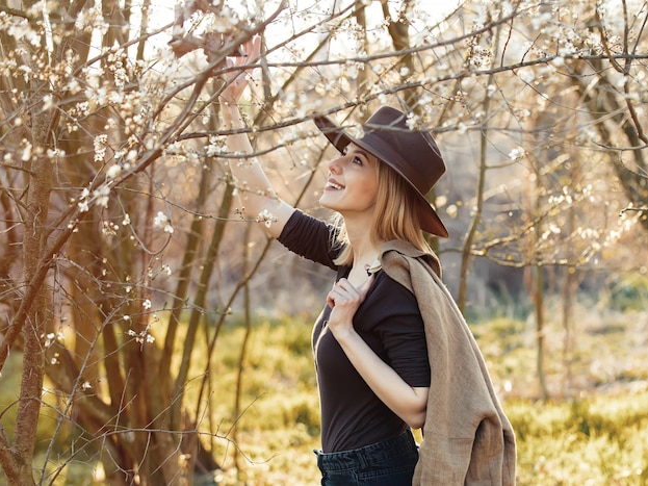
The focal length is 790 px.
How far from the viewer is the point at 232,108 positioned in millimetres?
2578

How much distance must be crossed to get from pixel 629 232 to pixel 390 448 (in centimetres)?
496

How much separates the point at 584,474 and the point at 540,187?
230 cm

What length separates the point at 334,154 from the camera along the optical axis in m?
4.49

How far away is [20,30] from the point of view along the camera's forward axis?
190 cm

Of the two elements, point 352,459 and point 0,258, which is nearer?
point 352,459

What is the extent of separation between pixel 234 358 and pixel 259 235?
1618 mm

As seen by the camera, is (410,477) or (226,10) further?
(410,477)

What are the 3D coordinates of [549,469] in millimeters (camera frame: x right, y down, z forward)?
(1380, 1386, 4856)

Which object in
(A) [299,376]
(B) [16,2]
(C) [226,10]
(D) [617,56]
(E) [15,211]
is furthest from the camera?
(A) [299,376]

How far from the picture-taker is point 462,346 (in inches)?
93.5

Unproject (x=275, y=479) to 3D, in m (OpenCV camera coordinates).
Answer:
(-0.33, 1.60, 5.37)

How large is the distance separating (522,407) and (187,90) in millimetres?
4020

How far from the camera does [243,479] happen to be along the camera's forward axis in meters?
5.34

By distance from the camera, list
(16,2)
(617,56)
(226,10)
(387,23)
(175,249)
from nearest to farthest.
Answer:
(226,10) → (617,56) → (387,23) → (16,2) → (175,249)

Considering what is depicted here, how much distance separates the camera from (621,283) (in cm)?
1083

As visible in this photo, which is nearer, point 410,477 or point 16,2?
point 410,477

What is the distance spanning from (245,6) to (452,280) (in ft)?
38.7

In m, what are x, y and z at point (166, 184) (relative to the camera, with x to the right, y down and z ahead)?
(-0.86, -0.32, 4.34)

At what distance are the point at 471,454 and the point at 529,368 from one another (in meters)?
7.65

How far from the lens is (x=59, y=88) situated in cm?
195

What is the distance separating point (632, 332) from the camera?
11.0m

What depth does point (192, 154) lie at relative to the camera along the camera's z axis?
183 cm
